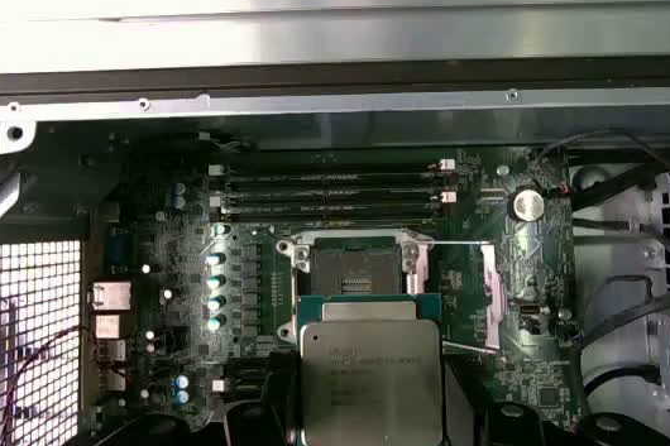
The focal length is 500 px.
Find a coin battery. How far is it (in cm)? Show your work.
Pixel: (527, 204)
Endpoints: (507, 204), (544, 204)
Size in the image = 544 - 507 = 37 px
Real size ≈ 2.4 cm
Distance from the camera = focal length * real size / size in the image = 500 * 2.4 / 37 = 32.4 cm
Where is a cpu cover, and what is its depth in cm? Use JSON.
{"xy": [474, 293], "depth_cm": 32.5}
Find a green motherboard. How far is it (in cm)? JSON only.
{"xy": [178, 288], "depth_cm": 32.9}
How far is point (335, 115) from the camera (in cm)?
23.9
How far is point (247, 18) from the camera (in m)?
0.360
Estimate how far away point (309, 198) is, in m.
0.332
